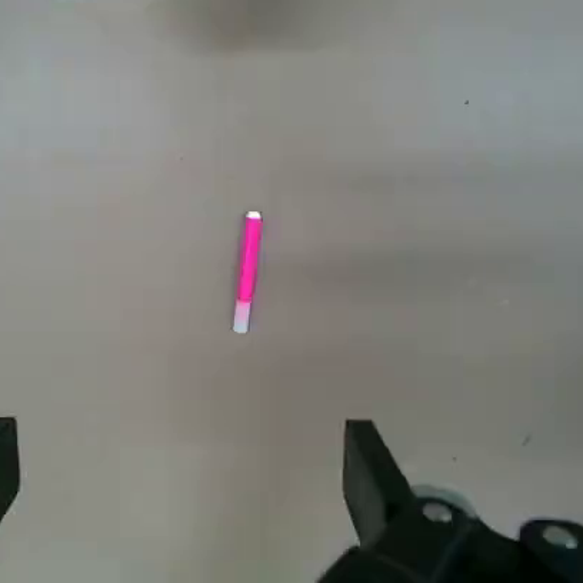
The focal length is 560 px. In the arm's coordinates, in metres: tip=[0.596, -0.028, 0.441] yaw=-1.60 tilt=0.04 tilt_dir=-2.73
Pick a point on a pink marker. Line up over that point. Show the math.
Pink marker: at (255, 219)
Going straight down, the gripper lands at: (206, 227)
Offset right in the image ≈ 0.052 m
Offset up in the image ≈ 0.009 m
Image right, in the arm's axes = (cos(yaw), sin(yaw)) = (cos(-1.60), sin(-1.60)) = (-0.029, -1.000)
Image up, in the arm's axes = (-sin(yaw), cos(yaw)) = (1.000, -0.029)
Move = offset right * image right + offset up * image up = 0.052 * (-0.029, -1.000) + 0.009 * (1.000, -0.029) = (0.007, -0.052) m
New position = tip + move = (0.596, -0.028) + (0.007, -0.052) = (0.603, -0.080) m
Length of the move = sqrt(0.007^2 + (-0.052)^2) = 0.052 m
Already lined up (within 0.02 m)? 0.052 >= 0.02, so no
